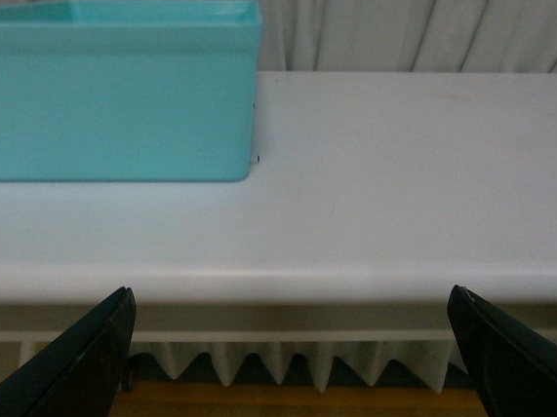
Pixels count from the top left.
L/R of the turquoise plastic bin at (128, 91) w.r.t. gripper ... left
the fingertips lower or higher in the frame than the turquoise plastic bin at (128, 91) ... lower
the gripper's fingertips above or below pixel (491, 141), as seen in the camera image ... below
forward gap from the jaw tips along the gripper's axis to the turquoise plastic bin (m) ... 0.192
